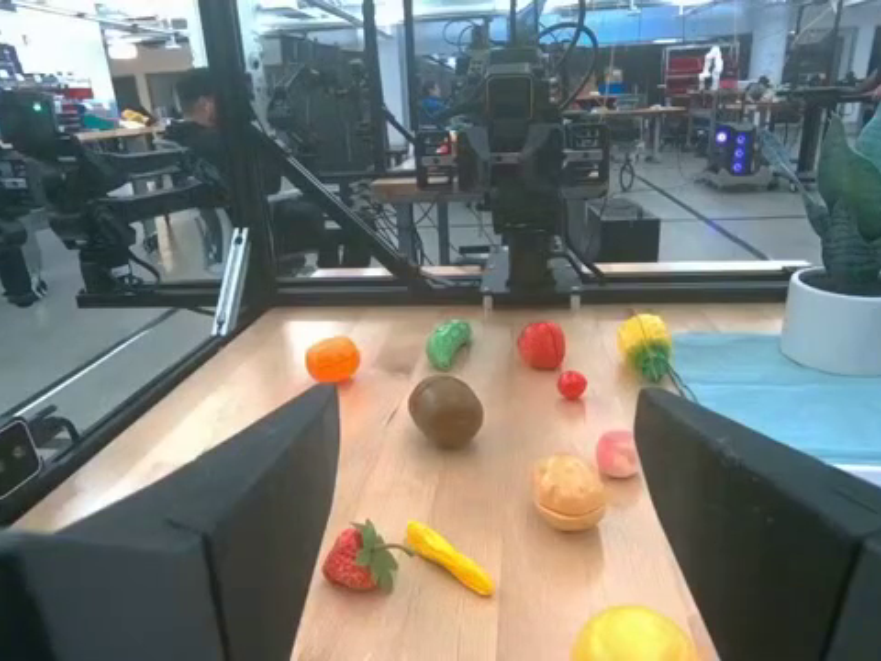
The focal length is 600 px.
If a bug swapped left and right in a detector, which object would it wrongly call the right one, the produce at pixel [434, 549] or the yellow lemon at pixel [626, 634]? The produce
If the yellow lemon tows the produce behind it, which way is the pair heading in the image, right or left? Right
